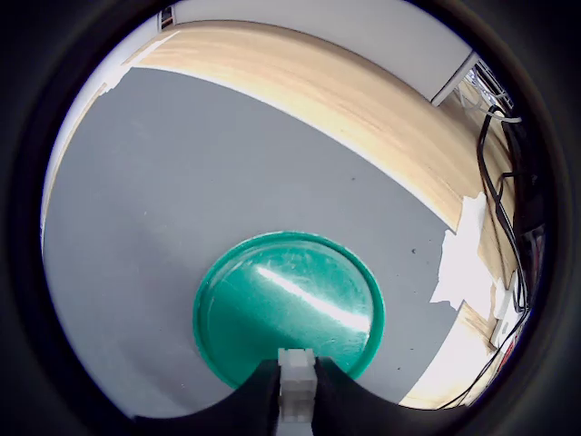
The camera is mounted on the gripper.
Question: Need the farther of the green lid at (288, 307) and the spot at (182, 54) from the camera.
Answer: The spot at (182, 54) is further.

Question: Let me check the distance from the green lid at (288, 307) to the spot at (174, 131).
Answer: 0.112 metres

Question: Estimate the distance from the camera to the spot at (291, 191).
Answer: About 0.119 metres.

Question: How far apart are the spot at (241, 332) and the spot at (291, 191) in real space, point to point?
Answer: ~0.069 metres

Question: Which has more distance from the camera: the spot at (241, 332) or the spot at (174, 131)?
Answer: The spot at (174, 131), by depth.

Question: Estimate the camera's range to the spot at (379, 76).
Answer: The depth is 0.145 metres.

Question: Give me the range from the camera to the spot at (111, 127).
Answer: Around 0.120 metres.

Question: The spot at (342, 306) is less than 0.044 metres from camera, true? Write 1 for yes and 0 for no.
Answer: 0

